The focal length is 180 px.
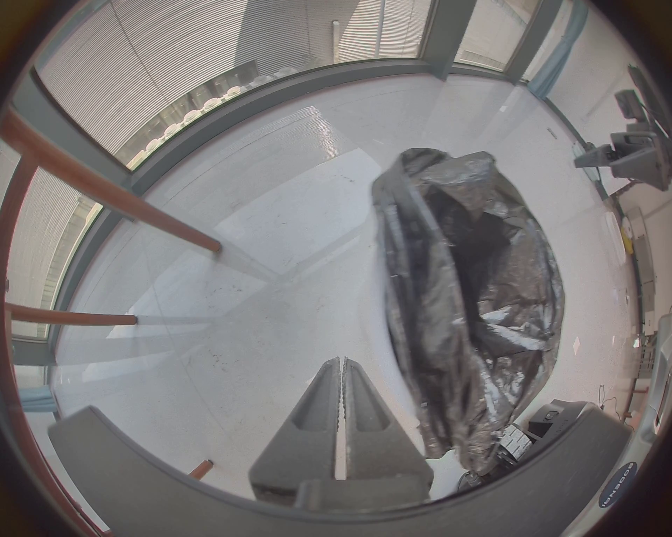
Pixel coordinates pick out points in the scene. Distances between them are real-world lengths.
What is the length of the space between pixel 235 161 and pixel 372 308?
54.6 cm

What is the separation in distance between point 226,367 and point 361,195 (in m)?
0.488

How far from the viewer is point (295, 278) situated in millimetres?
366

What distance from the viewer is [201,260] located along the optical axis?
37.1 cm

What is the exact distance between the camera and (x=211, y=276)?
0.363 meters

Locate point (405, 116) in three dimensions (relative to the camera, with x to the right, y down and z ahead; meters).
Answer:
(0.256, -0.564, 0.521)

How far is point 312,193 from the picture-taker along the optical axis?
0.418m

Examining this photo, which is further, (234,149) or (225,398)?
(234,149)

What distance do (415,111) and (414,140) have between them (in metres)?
0.222

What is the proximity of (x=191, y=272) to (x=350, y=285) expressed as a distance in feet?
1.213

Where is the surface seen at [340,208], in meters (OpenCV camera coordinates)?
(0.012, -0.140, 0.409)

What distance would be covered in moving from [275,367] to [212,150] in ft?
2.170

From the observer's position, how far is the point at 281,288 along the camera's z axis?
0.360 m

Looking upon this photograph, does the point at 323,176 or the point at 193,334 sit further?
the point at 323,176

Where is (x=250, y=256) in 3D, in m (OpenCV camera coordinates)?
(-0.187, -0.029, 0.376)

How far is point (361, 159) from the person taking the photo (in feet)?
1.482

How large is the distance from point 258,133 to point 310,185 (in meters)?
0.300

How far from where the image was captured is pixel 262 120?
49.3 centimetres

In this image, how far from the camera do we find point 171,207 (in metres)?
0.409

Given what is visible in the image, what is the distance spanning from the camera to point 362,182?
1.412 ft

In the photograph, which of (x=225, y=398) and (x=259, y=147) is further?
(x=259, y=147)
